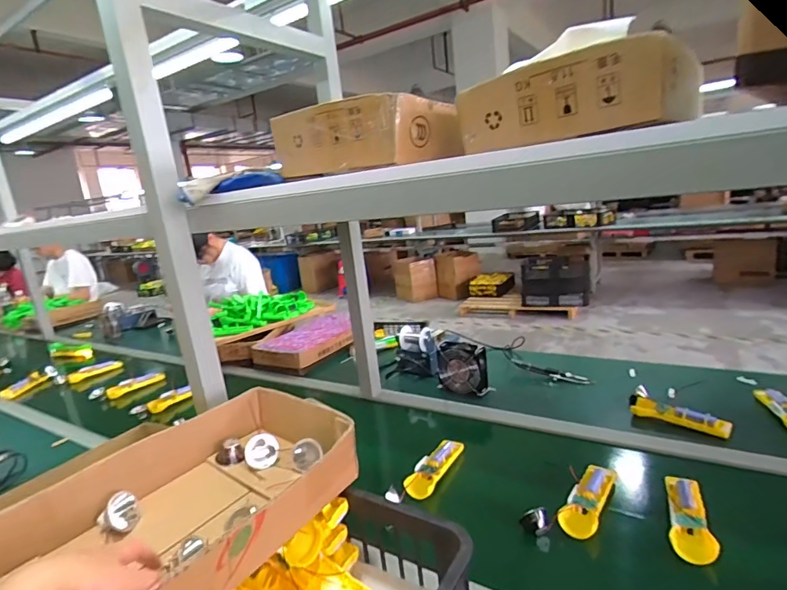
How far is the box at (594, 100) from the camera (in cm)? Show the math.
Endpoints: (456, 110), (701, 70)
True size: about 26.4 cm
Size in pixels = sqrt((701 - 456)^2 + (110 - 70)^2) = 248 px
Focal length: about 440 px
Distance = focal length * true size / size in pixels = 440 * 26.4 / 248 = 46.8 cm
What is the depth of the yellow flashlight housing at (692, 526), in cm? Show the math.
Endpoints: (671, 476), (703, 566)
True size: about 13.9 cm
Size in pixels = sqrt((703 - 671)^2 + (566 - 476)^2) = 96 px
Distance = focal length * true size / size in pixels = 440 * 13.9 / 96 = 63.7 cm
